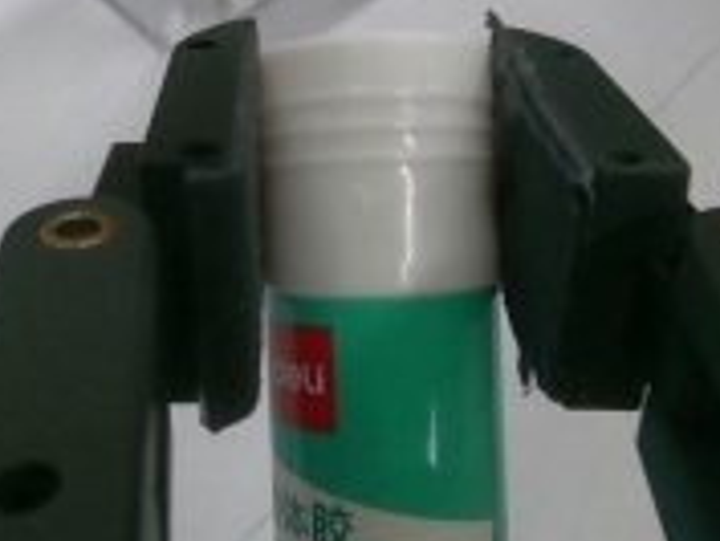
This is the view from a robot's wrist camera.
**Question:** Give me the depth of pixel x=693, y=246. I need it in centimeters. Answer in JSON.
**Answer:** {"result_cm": 7.8}

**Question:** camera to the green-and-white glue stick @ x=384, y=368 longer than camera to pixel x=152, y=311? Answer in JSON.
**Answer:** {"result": true}

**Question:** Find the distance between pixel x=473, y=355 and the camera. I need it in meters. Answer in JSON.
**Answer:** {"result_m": 0.102}

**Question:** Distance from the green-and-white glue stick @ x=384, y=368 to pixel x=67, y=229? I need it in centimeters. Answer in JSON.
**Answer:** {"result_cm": 3.8}

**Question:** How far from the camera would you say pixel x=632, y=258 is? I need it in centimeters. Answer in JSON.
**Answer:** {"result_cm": 8.3}

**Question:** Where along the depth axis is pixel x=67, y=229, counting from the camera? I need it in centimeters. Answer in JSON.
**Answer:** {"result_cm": 7.8}

